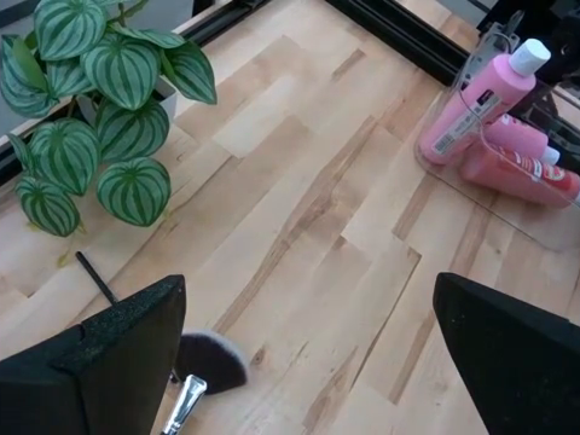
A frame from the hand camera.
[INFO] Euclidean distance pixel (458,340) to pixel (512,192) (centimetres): 47.2
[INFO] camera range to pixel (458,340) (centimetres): 9.5
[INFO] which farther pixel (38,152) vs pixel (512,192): pixel (512,192)
